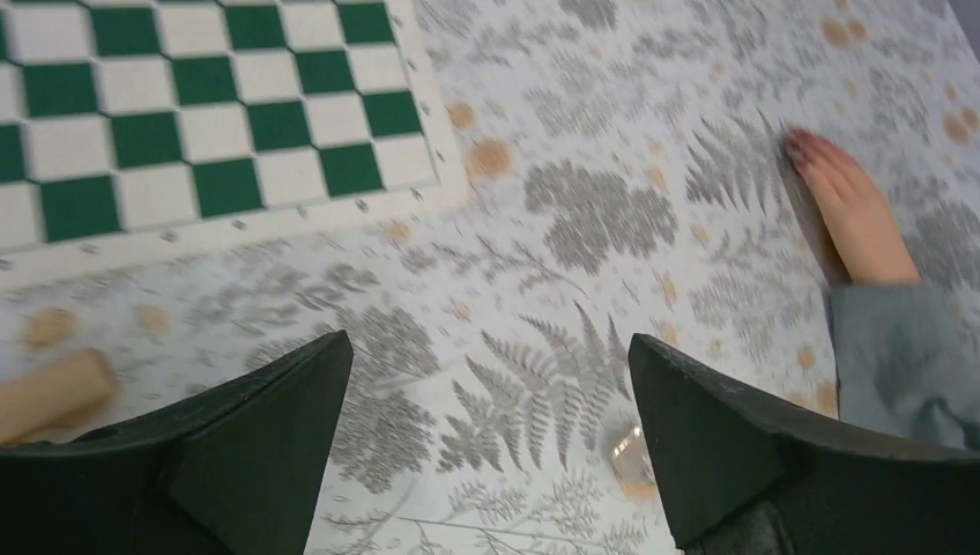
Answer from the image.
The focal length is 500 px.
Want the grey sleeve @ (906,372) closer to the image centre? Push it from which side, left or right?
right
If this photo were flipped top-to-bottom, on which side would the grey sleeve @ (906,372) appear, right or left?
right
